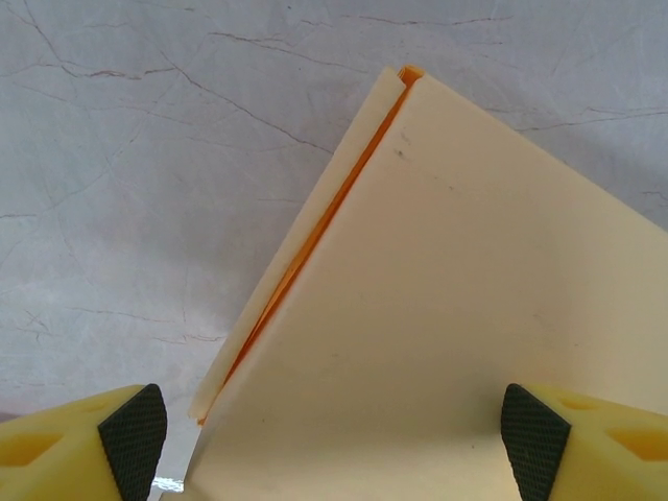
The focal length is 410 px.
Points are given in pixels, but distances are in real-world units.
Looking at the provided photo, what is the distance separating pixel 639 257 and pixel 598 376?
0.031m

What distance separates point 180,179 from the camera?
135mm

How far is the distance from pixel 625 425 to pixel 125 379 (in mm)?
153

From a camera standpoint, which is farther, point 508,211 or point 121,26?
point 121,26

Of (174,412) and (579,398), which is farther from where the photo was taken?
(174,412)

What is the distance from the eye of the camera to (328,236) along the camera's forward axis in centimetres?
8.8

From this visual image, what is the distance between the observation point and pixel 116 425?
0.241 feet

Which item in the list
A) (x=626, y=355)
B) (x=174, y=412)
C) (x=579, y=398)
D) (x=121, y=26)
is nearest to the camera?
(x=579, y=398)

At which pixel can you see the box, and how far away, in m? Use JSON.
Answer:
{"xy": [449, 313], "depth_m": 0.093}

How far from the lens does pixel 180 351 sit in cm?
15.0

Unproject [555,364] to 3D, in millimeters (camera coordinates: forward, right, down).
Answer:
(99, 56, 28)

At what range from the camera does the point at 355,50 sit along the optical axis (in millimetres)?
124

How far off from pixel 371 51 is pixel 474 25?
32 mm

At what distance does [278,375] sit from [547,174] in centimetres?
7.5

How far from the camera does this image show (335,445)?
0.308 ft

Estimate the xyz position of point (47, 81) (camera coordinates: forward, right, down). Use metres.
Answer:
(0.129, -0.089, -0.054)

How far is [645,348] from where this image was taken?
10.3 cm

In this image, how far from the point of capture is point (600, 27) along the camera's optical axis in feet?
0.395
